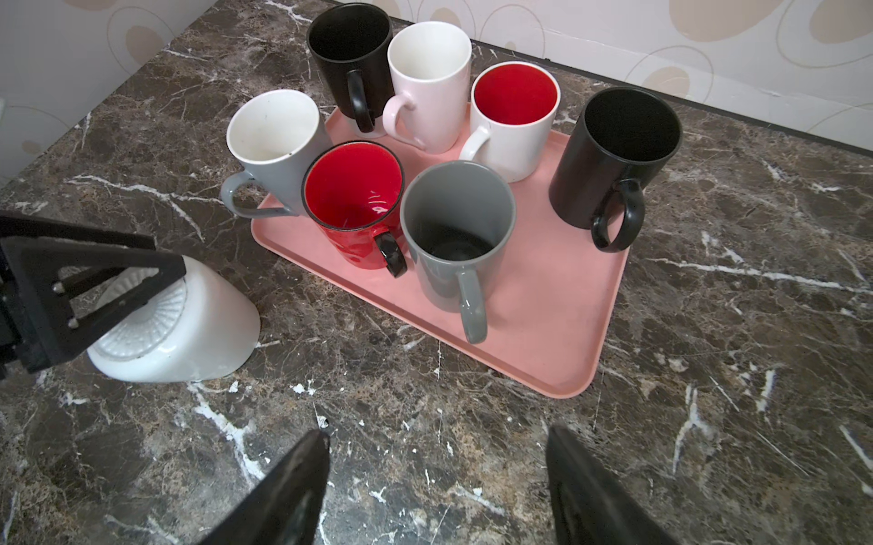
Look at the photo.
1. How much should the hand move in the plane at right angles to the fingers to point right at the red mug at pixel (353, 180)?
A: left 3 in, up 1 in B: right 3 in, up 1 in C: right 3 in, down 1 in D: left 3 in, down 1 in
A
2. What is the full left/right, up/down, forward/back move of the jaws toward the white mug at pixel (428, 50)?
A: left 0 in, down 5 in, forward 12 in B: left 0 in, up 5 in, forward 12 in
B
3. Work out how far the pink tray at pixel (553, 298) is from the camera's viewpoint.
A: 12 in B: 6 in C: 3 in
A
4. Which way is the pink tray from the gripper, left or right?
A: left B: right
B
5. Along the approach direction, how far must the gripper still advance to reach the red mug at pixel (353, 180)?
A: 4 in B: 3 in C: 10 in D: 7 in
C
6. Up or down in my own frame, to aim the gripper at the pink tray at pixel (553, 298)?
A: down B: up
A
